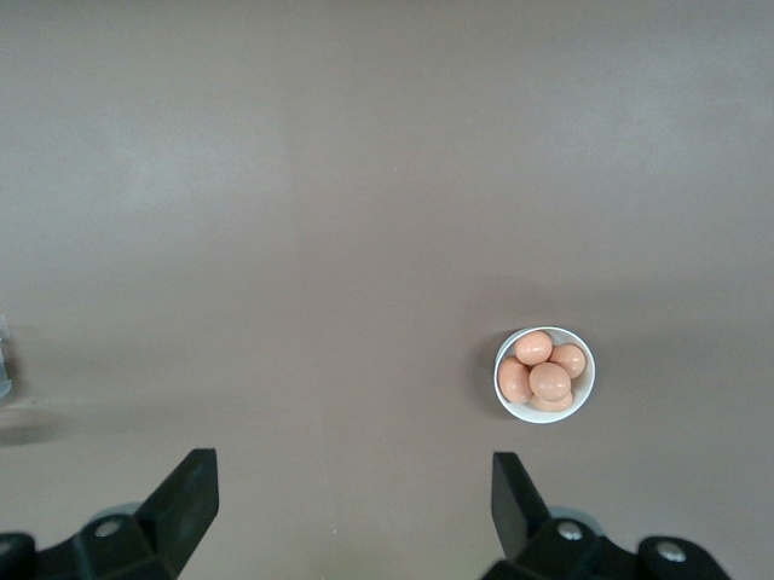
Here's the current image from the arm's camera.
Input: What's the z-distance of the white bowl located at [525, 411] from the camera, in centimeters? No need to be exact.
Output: 55 centimeters
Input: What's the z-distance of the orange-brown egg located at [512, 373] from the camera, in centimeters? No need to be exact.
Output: 55 centimeters
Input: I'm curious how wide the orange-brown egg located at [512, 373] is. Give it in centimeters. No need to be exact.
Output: 3 centimeters
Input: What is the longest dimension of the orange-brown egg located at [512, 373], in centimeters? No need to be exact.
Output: 5 centimeters
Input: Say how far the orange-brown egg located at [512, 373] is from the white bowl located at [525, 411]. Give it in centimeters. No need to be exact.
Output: 5 centimeters
